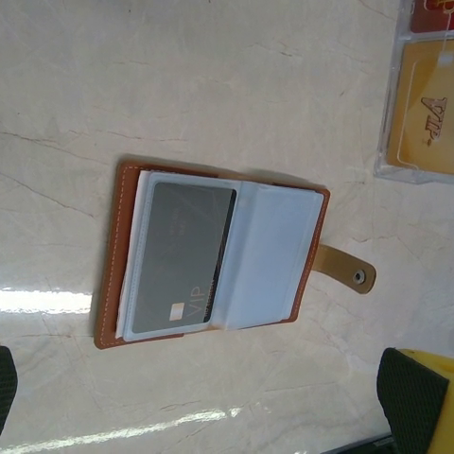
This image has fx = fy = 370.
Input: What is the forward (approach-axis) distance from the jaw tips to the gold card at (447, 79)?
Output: 197 mm
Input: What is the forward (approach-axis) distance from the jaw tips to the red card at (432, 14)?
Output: 212 mm
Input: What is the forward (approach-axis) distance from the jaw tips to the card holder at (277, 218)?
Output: 148 mm
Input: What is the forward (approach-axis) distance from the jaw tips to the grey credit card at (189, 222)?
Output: 116 mm
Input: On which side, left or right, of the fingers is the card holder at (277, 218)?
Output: right
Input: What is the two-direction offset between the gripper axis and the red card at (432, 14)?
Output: 158 mm to the right, 93 mm up
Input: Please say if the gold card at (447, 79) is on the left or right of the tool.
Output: right
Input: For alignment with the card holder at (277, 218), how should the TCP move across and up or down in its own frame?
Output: 53 mm to the right, 26 mm down
